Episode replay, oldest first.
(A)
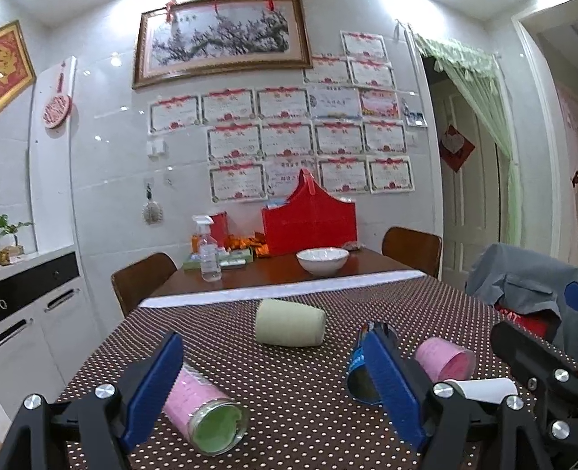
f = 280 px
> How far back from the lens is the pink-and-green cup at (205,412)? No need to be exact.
21 centimeters
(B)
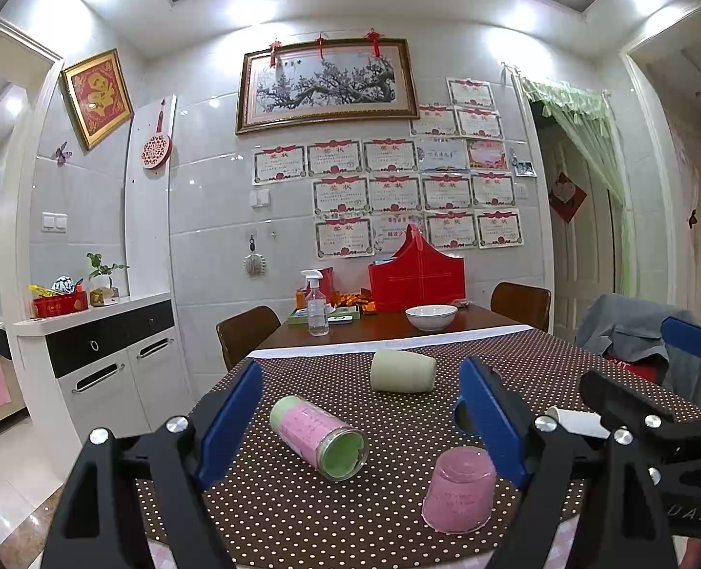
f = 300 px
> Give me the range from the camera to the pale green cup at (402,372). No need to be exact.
49 centimeters
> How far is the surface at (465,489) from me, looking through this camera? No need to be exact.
19 centimeters
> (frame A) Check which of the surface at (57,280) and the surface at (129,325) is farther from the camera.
the surface at (57,280)
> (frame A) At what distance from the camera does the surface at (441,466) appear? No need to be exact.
4 centimeters
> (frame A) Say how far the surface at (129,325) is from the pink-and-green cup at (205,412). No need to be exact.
44 centimeters
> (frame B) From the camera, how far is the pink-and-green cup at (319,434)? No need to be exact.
30 centimeters
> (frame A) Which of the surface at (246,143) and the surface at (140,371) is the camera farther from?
the surface at (246,143)
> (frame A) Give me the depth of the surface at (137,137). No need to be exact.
124 centimeters
